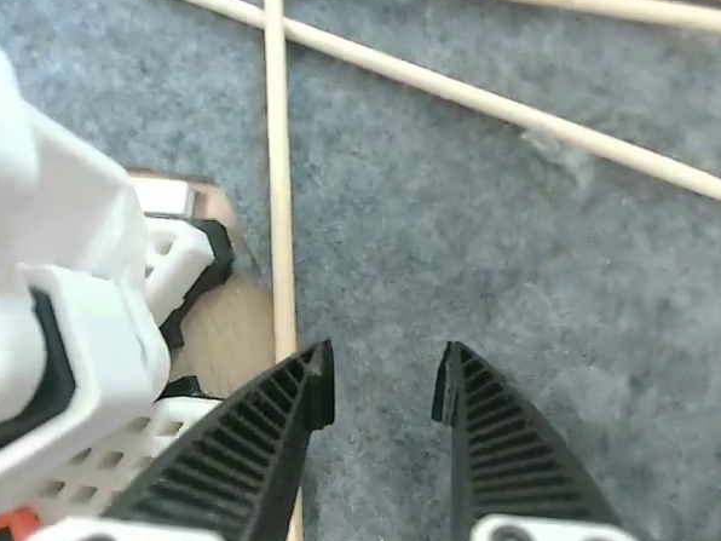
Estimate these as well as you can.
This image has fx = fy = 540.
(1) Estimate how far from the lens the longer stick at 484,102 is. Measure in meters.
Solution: 0.166 meters, roughly.
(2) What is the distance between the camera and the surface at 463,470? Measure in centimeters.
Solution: Roughly 9.1 centimeters.
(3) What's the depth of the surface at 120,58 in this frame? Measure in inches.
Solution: Approximately 7.5 inches.
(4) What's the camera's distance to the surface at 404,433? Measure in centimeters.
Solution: Depth: 15.1 centimeters.
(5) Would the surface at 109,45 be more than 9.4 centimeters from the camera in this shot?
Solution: yes
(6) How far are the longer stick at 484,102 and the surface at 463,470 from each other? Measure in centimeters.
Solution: Around 11.5 centimeters, point to point.
